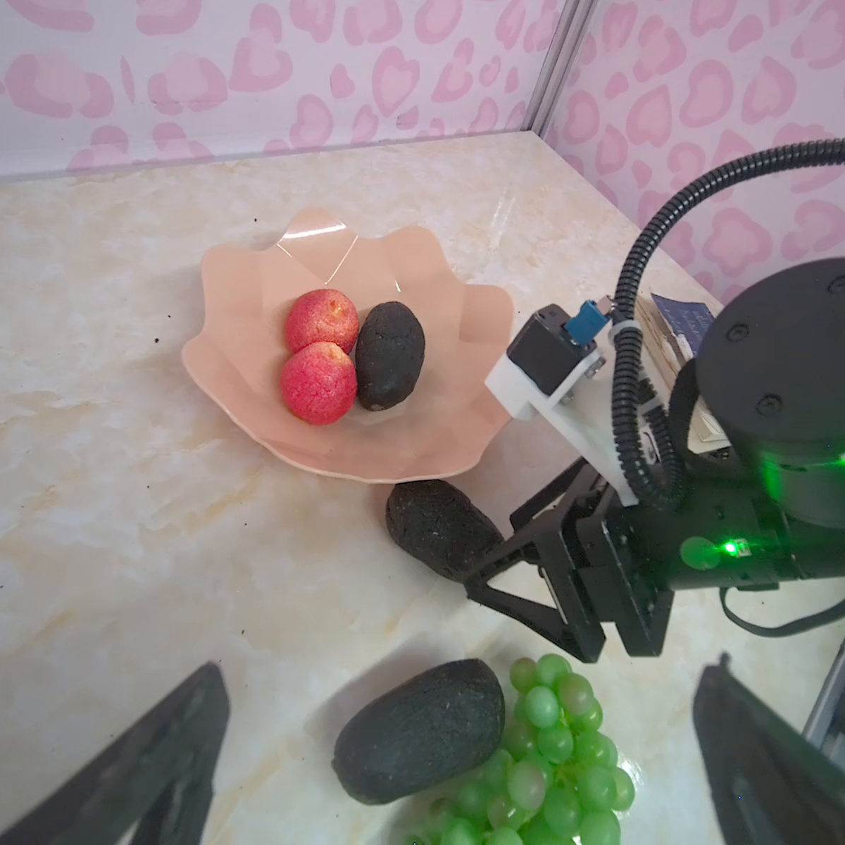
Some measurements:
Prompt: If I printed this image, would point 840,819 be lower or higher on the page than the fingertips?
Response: Point 840,819 is lower in the image.

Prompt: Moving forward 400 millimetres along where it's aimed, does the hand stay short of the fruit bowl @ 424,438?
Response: nope

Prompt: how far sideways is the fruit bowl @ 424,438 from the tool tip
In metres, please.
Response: To line the gripper up with the fruit bowl @ 424,438, it needs to move 0.022 metres to the left.

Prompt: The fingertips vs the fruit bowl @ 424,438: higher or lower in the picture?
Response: In the picture, the fingertips appear lower than the fruit bowl @ 424,438.

